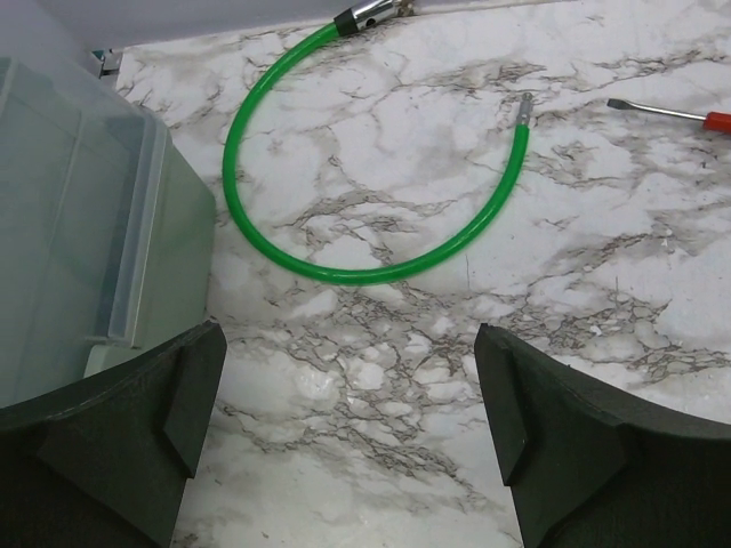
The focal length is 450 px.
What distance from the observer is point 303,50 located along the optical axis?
1.436 feet

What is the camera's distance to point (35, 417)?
7.3 cm

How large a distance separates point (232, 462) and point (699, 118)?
458 mm

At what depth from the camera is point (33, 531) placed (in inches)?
2.68

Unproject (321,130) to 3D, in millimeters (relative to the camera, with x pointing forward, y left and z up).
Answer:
(417, 45, 139)

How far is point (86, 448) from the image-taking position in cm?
7.7

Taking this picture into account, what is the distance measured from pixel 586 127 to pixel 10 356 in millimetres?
421

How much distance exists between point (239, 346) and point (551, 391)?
12.65 inches

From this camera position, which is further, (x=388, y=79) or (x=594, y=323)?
(x=388, y=79)

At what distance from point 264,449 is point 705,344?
333mm

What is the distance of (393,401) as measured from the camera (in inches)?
13.41

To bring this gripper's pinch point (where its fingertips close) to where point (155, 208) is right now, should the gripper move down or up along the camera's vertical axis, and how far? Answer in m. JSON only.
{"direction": "up", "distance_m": 0.066}

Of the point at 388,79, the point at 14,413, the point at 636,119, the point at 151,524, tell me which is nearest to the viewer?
the point at 14,413

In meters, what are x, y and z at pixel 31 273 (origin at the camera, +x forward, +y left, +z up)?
(0.224, 0.171, 0.003)

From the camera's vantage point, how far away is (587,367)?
32.3 centimetres

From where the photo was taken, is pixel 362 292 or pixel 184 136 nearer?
pixel 362 292

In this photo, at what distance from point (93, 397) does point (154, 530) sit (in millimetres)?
39

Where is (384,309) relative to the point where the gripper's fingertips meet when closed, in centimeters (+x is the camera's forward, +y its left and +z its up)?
(21.2, -1.9, -0.6)

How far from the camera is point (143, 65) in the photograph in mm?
480

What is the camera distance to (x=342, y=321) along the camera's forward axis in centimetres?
36.4

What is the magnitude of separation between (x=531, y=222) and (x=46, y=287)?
0.329 m

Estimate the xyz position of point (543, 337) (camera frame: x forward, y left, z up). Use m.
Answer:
(0.334, -0.130, -0.043)

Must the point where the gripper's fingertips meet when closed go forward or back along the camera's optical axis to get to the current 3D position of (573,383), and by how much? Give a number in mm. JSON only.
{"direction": "back", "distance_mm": 57}

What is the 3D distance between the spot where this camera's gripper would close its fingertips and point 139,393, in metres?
0.069

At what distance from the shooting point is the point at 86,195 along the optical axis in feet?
0.860

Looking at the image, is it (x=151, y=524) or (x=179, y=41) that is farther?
(x=179, y=41)

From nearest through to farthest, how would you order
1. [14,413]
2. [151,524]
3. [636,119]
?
[14,413] → [151,524] → [636,119]
